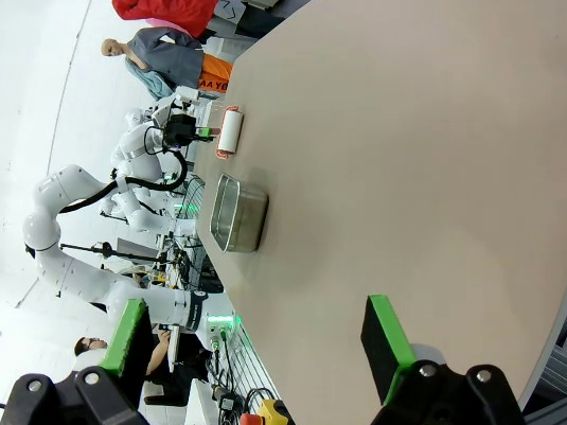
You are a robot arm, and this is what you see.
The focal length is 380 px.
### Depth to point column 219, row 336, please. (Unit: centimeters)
Around 111.5 cm.

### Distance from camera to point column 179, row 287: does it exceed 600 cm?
Nope

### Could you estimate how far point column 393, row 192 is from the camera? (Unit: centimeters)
34.3 cm, roughly.

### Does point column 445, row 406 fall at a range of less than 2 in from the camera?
Nope

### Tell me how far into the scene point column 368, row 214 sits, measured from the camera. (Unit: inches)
Approximately 14.7 in.

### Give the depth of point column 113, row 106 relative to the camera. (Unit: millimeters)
Approximately 3994 mm.

